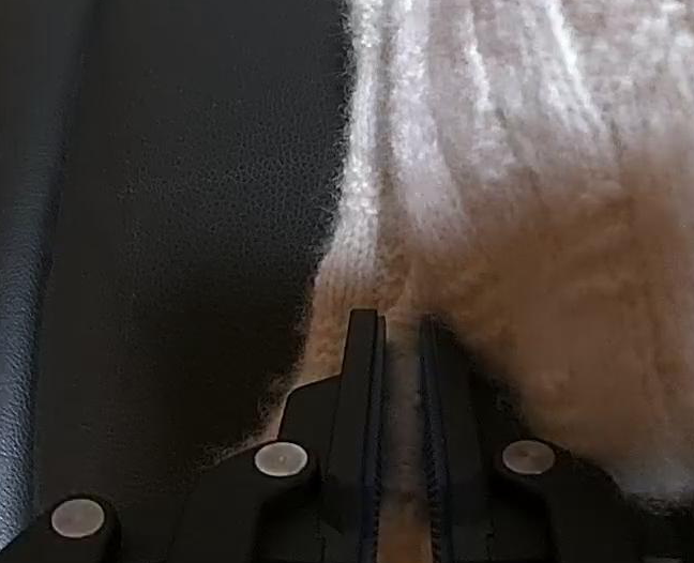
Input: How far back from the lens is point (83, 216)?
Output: 21.7 centimetres.
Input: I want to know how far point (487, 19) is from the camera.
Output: 10.9 centimetres.
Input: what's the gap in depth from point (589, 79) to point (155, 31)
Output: 14.2 centimetres.
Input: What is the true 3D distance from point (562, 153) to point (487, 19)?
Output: 3.2 centimetres.
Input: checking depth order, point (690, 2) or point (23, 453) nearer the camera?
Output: Point (690, 2).
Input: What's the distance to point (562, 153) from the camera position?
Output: 9.4 centimetres.
